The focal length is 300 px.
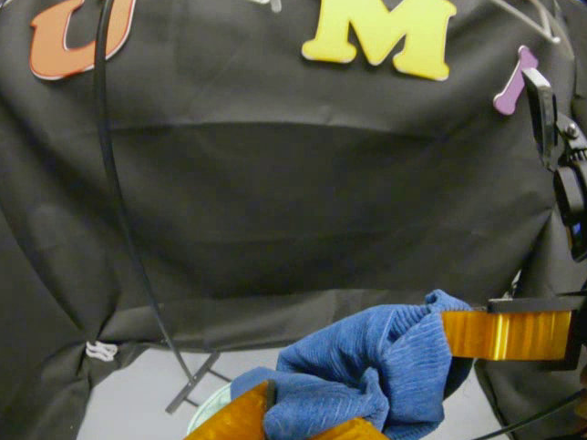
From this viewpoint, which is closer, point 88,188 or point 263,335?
point 88,188

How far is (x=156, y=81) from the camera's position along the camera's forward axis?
1.471 ft

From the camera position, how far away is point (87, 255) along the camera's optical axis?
0.668 meters

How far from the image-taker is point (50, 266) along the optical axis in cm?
61.9

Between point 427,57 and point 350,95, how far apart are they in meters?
0.220

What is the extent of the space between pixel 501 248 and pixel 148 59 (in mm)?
1110

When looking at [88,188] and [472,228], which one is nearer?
[88,188]

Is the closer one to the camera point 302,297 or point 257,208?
point 257,208

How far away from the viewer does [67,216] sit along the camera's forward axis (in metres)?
0.586

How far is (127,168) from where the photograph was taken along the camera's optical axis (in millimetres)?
538

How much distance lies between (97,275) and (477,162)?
43.94 inches

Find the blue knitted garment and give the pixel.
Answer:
(375,362)

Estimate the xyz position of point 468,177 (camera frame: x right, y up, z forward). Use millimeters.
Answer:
(452, 143, 659)

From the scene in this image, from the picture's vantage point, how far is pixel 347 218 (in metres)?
0.682

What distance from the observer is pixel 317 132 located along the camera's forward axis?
55.1 centimetres

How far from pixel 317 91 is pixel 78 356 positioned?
1222mm

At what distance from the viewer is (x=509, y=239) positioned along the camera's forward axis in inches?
29.93

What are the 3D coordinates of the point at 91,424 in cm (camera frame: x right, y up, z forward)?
(-75.3, -80.9, 60.3)
